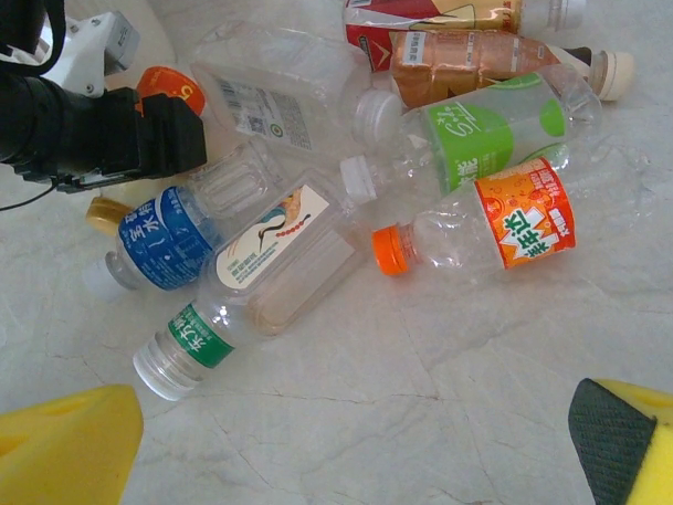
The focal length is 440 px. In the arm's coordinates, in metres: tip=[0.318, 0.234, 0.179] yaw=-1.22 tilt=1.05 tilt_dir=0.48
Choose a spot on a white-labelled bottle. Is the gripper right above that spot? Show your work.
White-labelled bottle: pixel (265, 262)
Going straight down, the gripper lands at: (428, 472)
Error right in the image: about -0.077 m
Error up in the image: about 0.106 m
Image right, in the arm's axes = (cos(yaw), sin(yaw)) = (cos(-1.22), sin(-1.22)) = (0.344, -0.939)
Image up, in the arm's axes = (-sin(yaw), cos(yaw)) = (0.939, 0.344)
Move = error right * image right + error up * image up = -0.077 * (0.344, -0.939) + 0.106 * (0.939, 0.344) = (0.073, 0.109) m
Goal = tip + move = (0.318, 0.234) + (0.073, 0.109) = (0.391, 0.343) m
Length of the move = sqrt(0.073^2 + 0.109^2) = 0.131 m
Lined up (within 0.02 m)? 0.131 >= 0.02, so no
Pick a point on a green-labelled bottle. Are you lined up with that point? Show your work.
Green-labelled bottle: pixel (487, 130)
Going straight down, the gripper lands at: (428, 472)
Error right in the image: about 0.059 m
Error up in the image: about 0.174 m
Image right, in the arm's axes = (cos(yaw), sin(yaw)) = (cos(-1.22), sin(-1.22)) = (0.344, -0.939)
Image up, in the arm's axes = (-sin(yaw), cos(yaw)) = (0.939, 0.344)
Move = error right * image right + error up * image up = 0.059 * (0.344, -0.939) + 0.174 * (0.939, 0.344) = (0.184, 0.004) m
Goal = tip + move = (0.318, 0.234) + (0.184, 0.004) = (0.502, 0.238) m
Length of the move = sqrt(0.184^2 + 0.004^2) = 0.184 m
Lined up (within 0.02 m)? 0.184 >= 0.02, so no
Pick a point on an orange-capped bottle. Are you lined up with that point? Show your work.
Orange-capped bottle: pixel (497, 223)
Going straight down, the gripper lands at: (428, 472)
Error right in the image: about 0.054 m
Error up in the image: about 0.113 m
Image right, in the arm's axes = (cos(yaw), sin(yaw)) = (cos(-1.22), sin(-1.22)) = (0.344, -0.939)
Image up, in the arm's axes = (-sin(yaw), cos(yaw)) = (0.939, 0.344)
Move = error right * image right + error up * image up = 0.054 * (0.344, -0.939) + 0.113 * (0.939, 0.344) = (0.125, -0.012) m
Goal = tip + move = (0.318, 0.234) + (0.125, -0.012) = (0.443, 0.222) m
Length of the move = sqrt(0.125^2 + (-0.012)^2) = 0.126 m
Lined up (within 0.02 m)? 0.126 >= 0.02, so no
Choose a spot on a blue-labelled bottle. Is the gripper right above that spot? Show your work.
Blue-labelled bottle: pixel (166, 240)
Going straight down, the gripper lands at: (428, 472)
Error right in the image: about -0.150 m
Error up in the image: about 0.134 m
Image right, in the arm's axes = (cos(yaw), sin(yaw)) = (cos(-1.22), sin(-1.22)) = (0.344, -0.939)
Image up, in the arm's axes = (-sin(yaw), cos(yaw)) = (0.939, 0.344)
Move = error right * image right + error up * image up = -0.150 * (0.344, -0.939) + 0.134 * (0.939, 0.344) = (0.074, 0.187) m
Goal = tip + move = (0.318, 0.234) + (0.074, 0.187) = (0.392, 0.421) m
Length of the move = sqrt(0.074^2 + 0.187^2) = 0.201 m
Lined up (within 0.02 m)? 0.201 >= 0.02, so no
